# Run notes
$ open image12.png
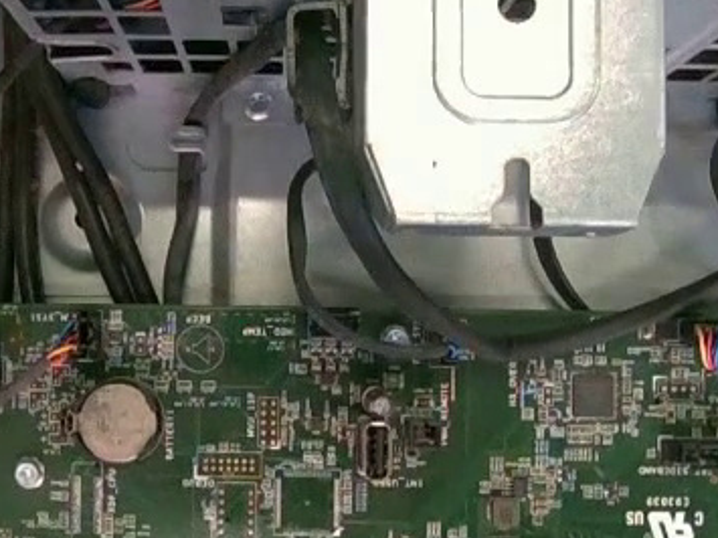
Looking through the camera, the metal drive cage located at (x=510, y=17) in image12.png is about 5.3 inches away.
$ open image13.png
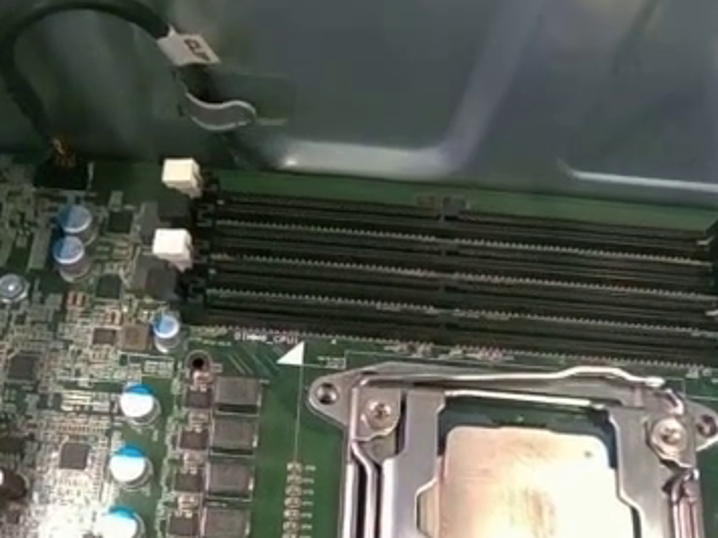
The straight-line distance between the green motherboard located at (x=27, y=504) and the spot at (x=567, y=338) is 5.4 inches.
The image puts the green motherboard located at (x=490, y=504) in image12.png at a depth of 8.2 inches.
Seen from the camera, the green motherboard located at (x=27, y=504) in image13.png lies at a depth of 6.9 inches.
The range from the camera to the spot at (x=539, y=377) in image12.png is 8.3 inches.
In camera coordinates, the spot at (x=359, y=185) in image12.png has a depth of 5.6 inches.
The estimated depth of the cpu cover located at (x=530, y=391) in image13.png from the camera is 7.9 inches.
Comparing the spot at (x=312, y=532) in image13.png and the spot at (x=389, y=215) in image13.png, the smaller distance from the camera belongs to the spot at (x=312, y=532) in image13.png.
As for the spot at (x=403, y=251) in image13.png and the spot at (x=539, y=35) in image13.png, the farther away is the spot at (x=403, y=251) in image13.png.
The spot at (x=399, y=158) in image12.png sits 5.1 inches from the camera.
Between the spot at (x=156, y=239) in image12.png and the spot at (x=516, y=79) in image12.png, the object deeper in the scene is the spot at (x=156, y=239) in image12.png.
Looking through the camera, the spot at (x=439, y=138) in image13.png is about 8.5 inches away.
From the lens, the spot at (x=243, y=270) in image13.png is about 8.0 inches away.
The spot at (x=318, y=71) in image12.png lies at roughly 5.8 inches from the camera.
